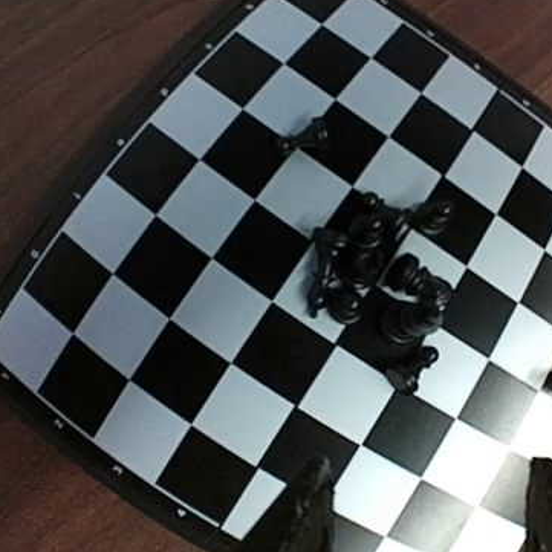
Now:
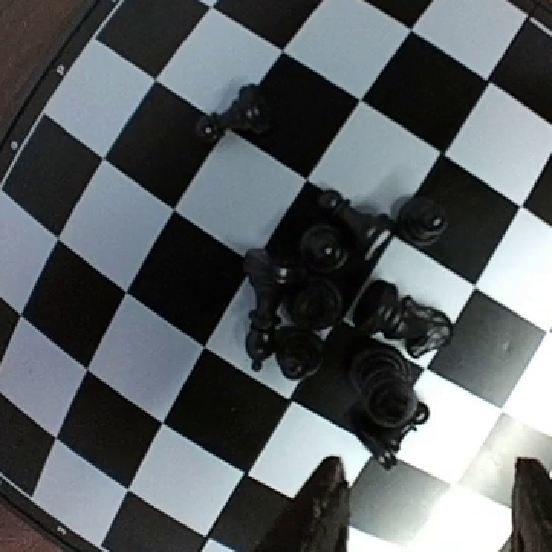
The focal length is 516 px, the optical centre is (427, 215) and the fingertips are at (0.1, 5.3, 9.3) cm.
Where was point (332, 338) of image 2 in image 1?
[369, 297]
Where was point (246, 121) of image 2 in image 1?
[317, 141]
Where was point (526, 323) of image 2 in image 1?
[503, 295]
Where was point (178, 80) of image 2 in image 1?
[259, 110]
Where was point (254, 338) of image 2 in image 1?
[315, 291]
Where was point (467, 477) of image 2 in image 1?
[464, 413]
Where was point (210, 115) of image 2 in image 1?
[285, 136]
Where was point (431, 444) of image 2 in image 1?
[439, 383]
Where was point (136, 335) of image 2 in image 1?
[217, 291]
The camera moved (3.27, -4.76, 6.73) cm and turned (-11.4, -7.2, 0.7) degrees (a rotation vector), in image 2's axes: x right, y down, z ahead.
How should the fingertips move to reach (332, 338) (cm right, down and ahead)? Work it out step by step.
Match in image 1: (369, 297)
Lens distortion: small
With the camera's turn undone = (369, 297) rotated by (11.4, 7.2, -0.7) degrees = (435, 194)
Parallax in y = 194 - 338 = -144 px
Pixels from centre = 194 - 215 = -21 px
Depth = (focal length · move down - pixels from centre · move ahead) / parallax = (516 · (-4.76) - (-21) · 6.73) / (-144) = (-2456.16 - (-141.33)) / (-144) = -2314.83 / (-144) = 16.1 cm
Right of the camera ≈ -3.0 cm
Down from the camera ≈ 4.0 cm
Offset = (right, down, depth) - fingertips = (-3.0, 4.0, 16.1) - (0.1, 5.3, 9.3) = (-3.1, -1.3, 6.8) cm
Would closing now pinch that exact spot? no
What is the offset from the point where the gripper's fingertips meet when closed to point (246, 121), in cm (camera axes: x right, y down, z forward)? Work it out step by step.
Match in image 1: (317, 141)
Lens distortion: significant, but it mostly cancels in the depth
With the camera's turn undone = (317, 141) rotated by (11.4, 7.2, -0.7) degrees = (378, 35)
Parallax in x = 378 - 246 = 132 px
Pixels from centre = 378 - 427 = -49 px
Depth = (focal length · move right - pixels from centre · move ahead) / parallax = (516 · 3.27 - (-49) · 6.73) / 132 = (1687.32 - (-329.77)) / 132 = 2017.09 / 132 = 15.3 cm
Right of the camera ≈ -5.6 cm
Down from the camera ≈ -2.9 cm
Offset = (right, down, depth) - fingertips = (-5.6, -2.9, 15.3) - (0.1, 5.3, 9.3) = (-5.7, -8.2, 6.0) cm
Would closing now pinch that exact spot? no
